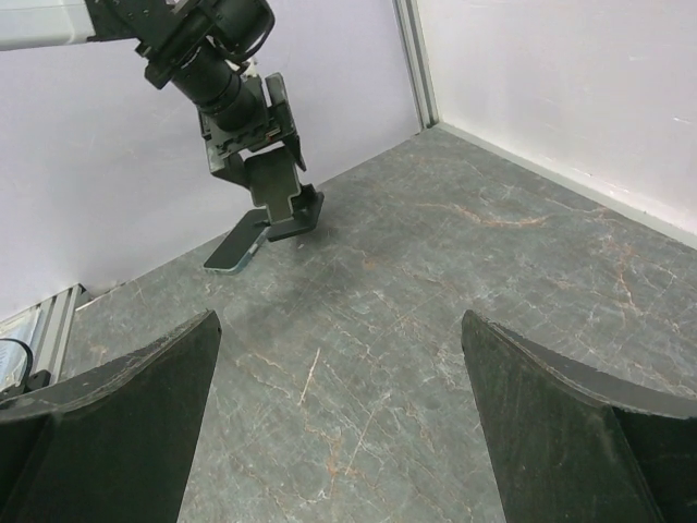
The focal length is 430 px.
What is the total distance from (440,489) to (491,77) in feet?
1.83

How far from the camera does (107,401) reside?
0.261ft

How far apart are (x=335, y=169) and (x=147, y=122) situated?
34.1 centimetres

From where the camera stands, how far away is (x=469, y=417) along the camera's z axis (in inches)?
14.08

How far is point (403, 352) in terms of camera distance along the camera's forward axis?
42.9 cm

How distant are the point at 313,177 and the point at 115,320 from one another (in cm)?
42.5

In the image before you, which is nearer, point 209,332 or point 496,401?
point 496,401

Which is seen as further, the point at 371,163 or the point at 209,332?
the point at 371,163

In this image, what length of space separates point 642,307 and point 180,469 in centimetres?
41.2

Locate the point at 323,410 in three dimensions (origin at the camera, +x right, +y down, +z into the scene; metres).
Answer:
(-0.022, 0.142, 0.408)

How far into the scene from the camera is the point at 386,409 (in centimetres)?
38.8

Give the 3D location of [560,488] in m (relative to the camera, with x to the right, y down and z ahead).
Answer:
(0.042, 0.045, 0.083)

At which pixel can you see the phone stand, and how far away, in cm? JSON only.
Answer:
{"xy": [309, 213], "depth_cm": 58.5}

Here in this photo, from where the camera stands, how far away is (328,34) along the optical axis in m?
0.71

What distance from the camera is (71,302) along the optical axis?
0.72m

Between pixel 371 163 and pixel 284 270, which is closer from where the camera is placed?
pixel 284 270

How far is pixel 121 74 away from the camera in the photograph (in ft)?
2.06

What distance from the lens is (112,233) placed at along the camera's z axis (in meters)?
0.74
